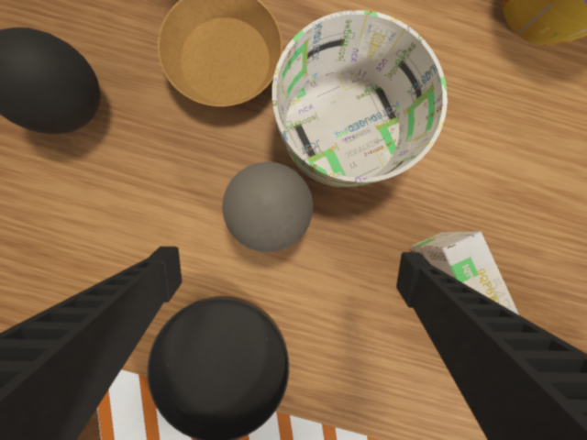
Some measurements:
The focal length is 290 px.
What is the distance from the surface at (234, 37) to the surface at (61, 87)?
13.7 cm.
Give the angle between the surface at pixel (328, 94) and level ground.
0°.
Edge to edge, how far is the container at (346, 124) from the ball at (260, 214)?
0.6 cm.
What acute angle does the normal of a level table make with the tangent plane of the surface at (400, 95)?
8°.
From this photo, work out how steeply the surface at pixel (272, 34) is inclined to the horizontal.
62°.
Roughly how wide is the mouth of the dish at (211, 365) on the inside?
10.5 cm.
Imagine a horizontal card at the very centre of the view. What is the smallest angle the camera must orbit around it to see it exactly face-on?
4°.
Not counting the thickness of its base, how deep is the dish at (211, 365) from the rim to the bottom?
1.6 cm.
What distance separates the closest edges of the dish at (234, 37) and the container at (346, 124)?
1.1 cm.
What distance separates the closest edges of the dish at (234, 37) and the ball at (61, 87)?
4.9 cm.
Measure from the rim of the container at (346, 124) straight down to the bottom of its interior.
5.9 cm.
